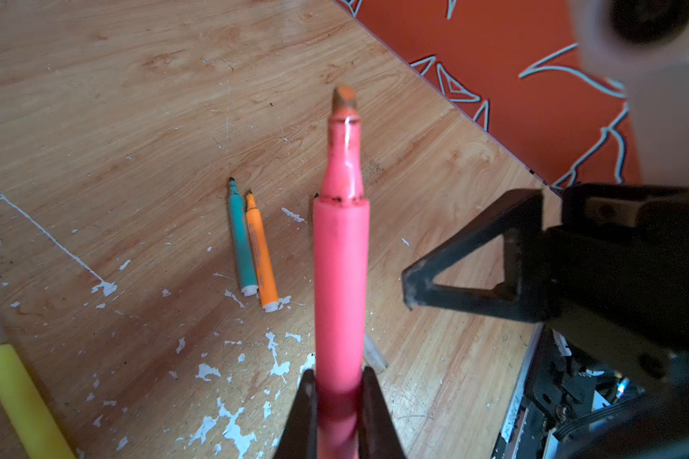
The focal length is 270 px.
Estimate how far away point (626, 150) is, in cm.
43.7
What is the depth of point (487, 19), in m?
0.459
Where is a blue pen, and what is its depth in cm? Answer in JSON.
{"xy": [246, 269], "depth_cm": 25.1}
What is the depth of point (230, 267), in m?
0.259
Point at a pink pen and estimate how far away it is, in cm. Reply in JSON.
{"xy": [341, 206], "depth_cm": 6.5}
